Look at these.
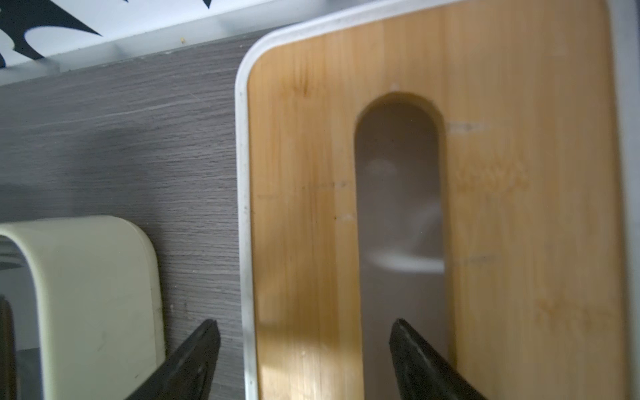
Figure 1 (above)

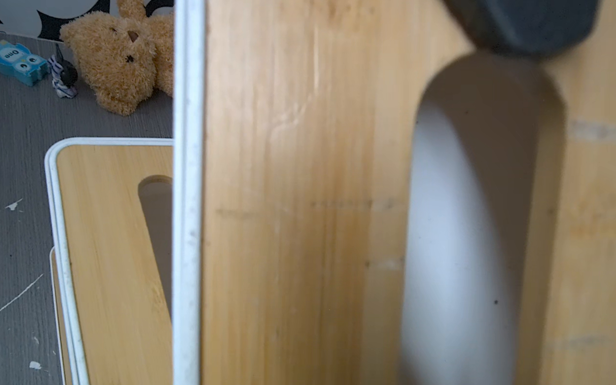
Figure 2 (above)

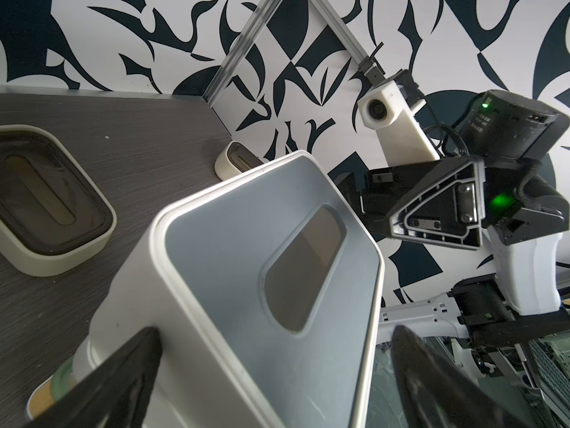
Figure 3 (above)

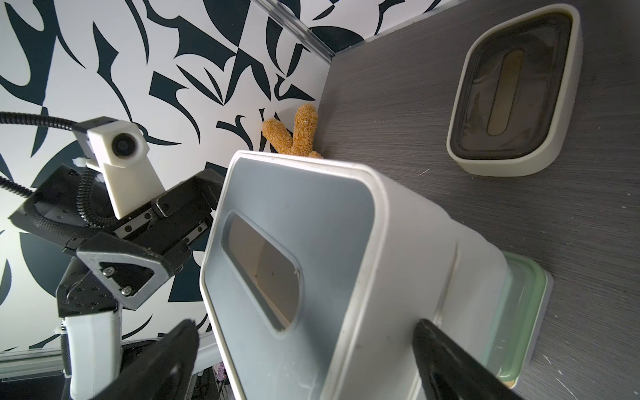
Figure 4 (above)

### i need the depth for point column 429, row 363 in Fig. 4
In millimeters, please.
Maybe 82 millimeters.

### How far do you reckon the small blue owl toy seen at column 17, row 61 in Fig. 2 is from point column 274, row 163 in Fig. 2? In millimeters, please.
Around 646 millimeters, point to point.

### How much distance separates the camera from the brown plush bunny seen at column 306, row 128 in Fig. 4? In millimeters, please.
It's about 665 millimeters away.

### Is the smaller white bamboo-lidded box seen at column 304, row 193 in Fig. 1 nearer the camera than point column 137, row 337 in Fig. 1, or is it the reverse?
The nearer one is the smaller white bamboo-lidded box seen at column 304, row 193 in Fig. 1.

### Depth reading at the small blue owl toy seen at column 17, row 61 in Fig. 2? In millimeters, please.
About 495 millimeters from the camera.

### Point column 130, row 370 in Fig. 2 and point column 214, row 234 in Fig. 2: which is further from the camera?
Point column 130, row 370 in Fig. 2 is the farther one.

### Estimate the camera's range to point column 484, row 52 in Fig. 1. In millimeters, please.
Estimated at 74 millimeters.

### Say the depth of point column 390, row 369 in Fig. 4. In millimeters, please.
84 millimeters or so.

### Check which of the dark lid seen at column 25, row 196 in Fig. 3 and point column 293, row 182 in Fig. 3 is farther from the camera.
The dark lid seen at column 25, row 196 in Fig. 3 is the farther one.

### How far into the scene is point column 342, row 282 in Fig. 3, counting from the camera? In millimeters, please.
That's 163 millimeters.

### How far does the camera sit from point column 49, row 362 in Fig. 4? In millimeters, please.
Maybe 550 millimeters.

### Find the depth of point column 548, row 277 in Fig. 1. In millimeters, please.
66 millimeters or so.

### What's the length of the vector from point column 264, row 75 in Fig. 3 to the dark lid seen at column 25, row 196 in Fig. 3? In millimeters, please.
About 702 millimeters.

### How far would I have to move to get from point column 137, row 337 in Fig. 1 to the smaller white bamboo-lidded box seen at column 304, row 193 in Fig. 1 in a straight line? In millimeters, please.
Roughly 155 millimeters.

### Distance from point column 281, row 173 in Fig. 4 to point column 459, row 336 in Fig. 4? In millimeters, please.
Close to 126 millimeters.

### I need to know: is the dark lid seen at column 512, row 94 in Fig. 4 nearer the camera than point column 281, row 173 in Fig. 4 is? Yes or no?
no

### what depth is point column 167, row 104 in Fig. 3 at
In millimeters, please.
Approximately 682 millimeters.

